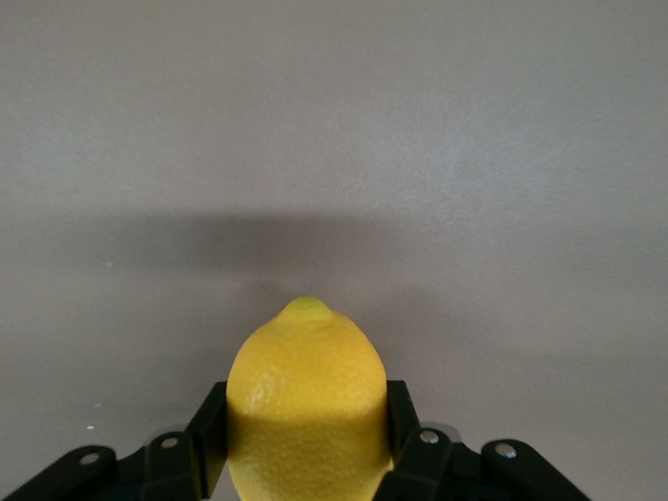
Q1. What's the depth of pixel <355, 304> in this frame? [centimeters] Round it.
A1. Approx. 22 centimeters.

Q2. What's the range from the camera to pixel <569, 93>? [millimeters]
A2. Approx. 199 millimeters.

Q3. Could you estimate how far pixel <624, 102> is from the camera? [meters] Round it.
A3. Approx. 0.20 meters.

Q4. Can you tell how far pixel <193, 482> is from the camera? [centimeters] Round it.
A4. Approx. 9 centimeters.

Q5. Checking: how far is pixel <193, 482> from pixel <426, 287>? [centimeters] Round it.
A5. Approx. 15 centimeters.

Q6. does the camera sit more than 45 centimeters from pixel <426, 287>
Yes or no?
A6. No.

